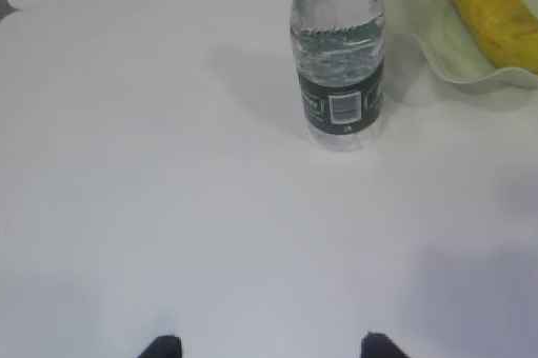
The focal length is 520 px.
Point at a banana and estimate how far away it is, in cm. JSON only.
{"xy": [522, 32], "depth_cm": 36.3}
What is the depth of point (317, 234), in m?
0.375
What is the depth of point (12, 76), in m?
0.508
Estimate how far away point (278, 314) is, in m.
0.356
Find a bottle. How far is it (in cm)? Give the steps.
Pixel: (340, 74)
Endpoints: (297, 73), (382, 73)
Span in the image = 382 − 297 = 85 px
Real span ≈ 5.5 cm
Distance from the camera = focal length × real span ÷ span in the image = 520 × 5.5 ÷ 85 = 33.6 cm
